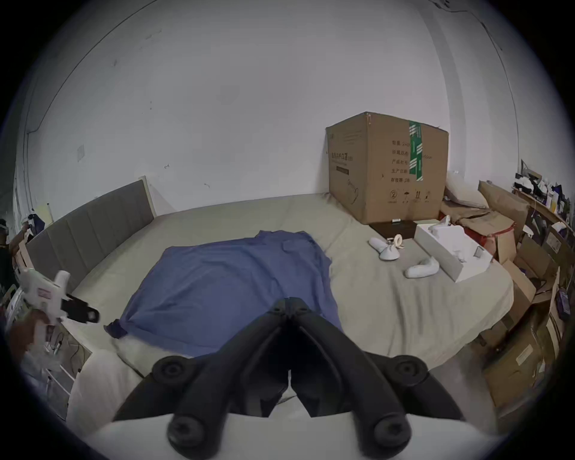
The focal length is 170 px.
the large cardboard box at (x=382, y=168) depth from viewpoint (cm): 61.6
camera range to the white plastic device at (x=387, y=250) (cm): 48.1
